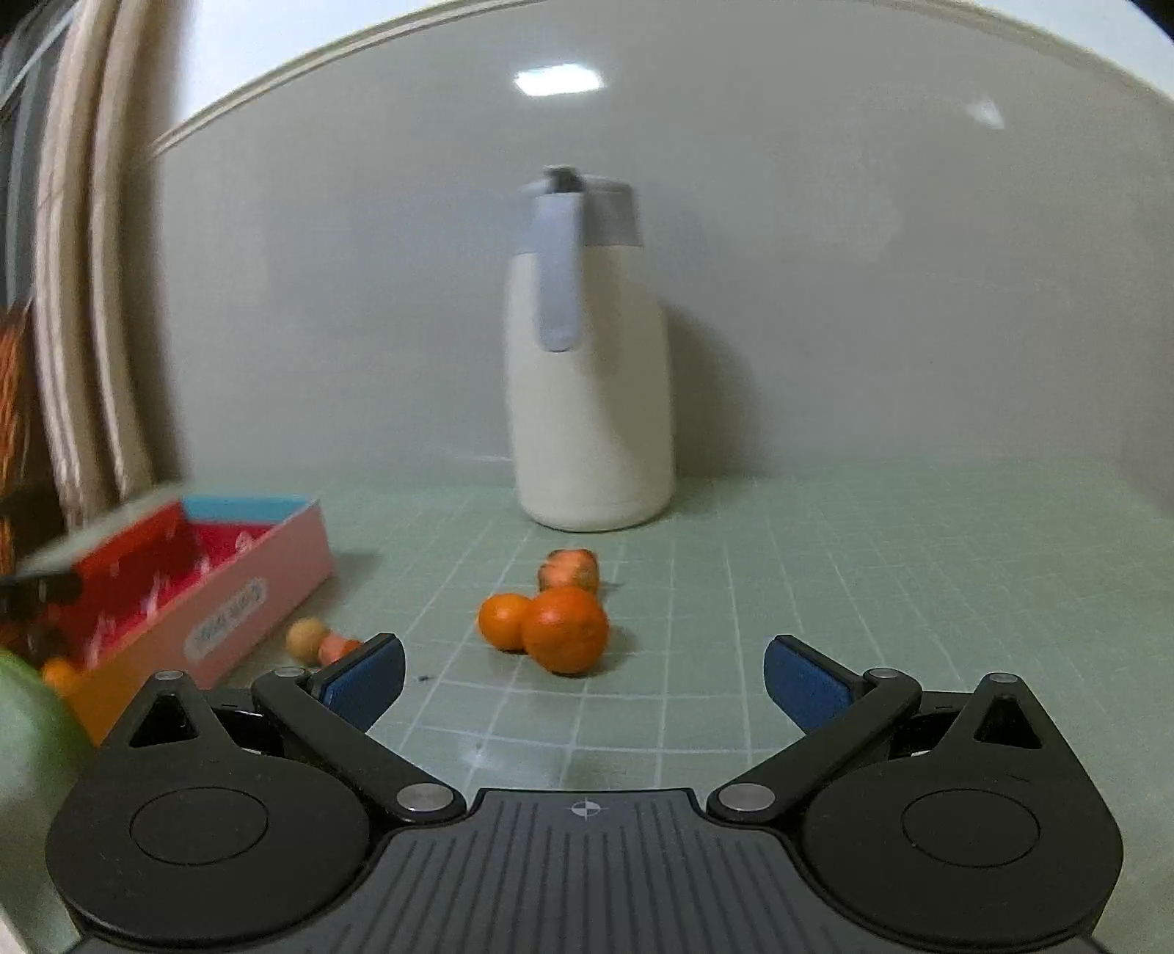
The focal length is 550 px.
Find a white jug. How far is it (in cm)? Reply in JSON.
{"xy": [580, 276], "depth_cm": 33.4}
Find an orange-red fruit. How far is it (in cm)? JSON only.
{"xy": [569, 568], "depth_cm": 30.5}
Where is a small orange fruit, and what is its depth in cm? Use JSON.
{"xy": [564, 627], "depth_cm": 24.7}
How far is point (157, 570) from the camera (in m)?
0.351
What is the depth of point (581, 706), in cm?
24.0
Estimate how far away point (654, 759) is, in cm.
20.5
